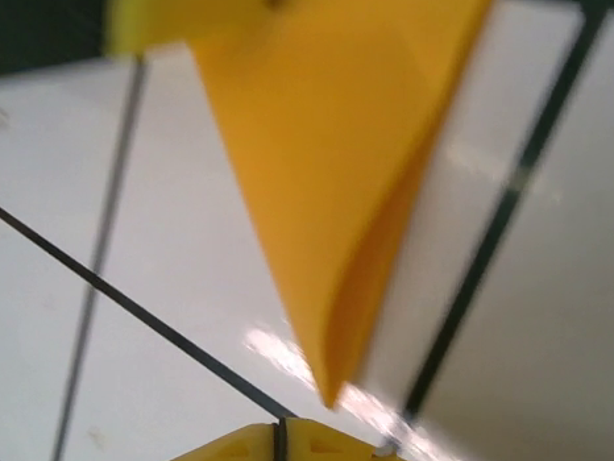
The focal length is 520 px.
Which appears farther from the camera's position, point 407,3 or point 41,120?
point 41,120

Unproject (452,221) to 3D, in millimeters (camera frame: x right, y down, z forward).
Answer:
(28, -2, 102)

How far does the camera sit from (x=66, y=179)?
6.27 inches

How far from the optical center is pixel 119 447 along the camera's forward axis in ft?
0.514

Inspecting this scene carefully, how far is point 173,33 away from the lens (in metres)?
0.090

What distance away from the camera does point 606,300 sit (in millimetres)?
90

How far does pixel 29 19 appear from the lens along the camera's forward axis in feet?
0.255

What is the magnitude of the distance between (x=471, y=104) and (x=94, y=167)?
0.108 meters

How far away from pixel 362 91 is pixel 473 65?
0.070 ft

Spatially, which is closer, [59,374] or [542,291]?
[542,291]

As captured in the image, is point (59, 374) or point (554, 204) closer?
point (554, 204)

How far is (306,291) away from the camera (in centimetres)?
11.6

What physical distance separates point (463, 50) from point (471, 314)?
0.049 meters

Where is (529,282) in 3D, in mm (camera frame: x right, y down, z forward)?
(40, 9, 96)

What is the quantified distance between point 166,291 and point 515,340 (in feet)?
0.291

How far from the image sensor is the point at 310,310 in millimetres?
116

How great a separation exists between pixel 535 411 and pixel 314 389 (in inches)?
1.84

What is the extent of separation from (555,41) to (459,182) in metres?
0.028

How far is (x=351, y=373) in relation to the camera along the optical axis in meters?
0.114

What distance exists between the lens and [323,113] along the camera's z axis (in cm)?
11.2

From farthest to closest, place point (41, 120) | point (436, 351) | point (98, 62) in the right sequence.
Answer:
point (41, 120)
point (436, 351)
point (98, 62)

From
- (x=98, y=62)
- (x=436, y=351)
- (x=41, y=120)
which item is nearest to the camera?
(x=98, y=62)

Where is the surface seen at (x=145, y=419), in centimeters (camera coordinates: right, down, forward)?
(-4.8, 5.7, 14.9)
